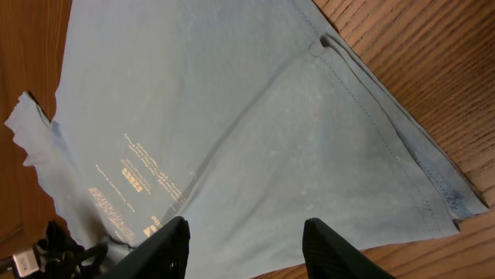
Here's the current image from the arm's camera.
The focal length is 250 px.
Question: Tell me if the tool tip is pointed at the fabric seen at (x=229, y=125) with no more than 1 cm of miss. (Y/N)
Answer: N

Question: By how much should the gripper move forward to bring its tips level with the fabric seen at (x=229, y=125)? Round it.
Answer: 14 cm

